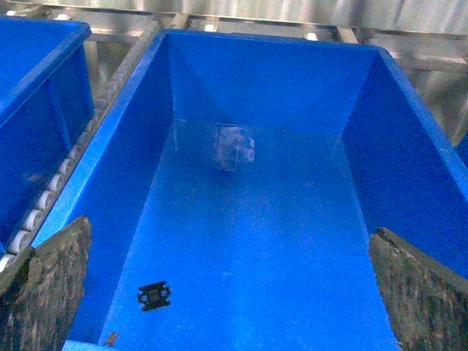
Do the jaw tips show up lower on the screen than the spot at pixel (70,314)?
no
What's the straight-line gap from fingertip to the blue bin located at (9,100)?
36.0 centimetres
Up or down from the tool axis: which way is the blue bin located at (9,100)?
down
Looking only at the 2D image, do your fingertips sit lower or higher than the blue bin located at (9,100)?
lower
